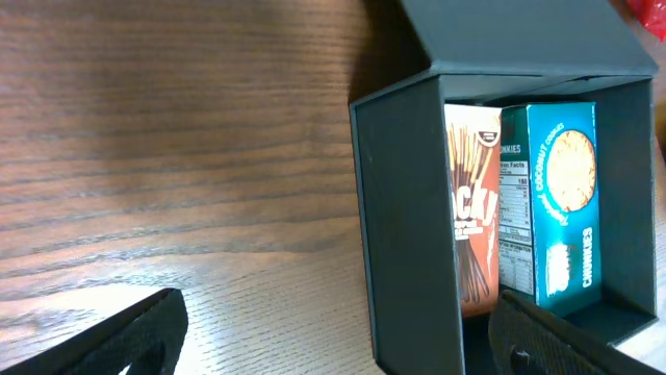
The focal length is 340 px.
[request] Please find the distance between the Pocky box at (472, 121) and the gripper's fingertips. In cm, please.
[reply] 17.6 cm
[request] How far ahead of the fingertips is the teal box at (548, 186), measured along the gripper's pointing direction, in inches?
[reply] 5.6 in
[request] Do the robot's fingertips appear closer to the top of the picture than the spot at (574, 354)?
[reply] Yes
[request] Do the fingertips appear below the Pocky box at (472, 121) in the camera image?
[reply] Yes
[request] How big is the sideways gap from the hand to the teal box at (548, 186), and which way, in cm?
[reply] Right: 15.1 cm
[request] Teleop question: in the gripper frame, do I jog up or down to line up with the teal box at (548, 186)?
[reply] Down
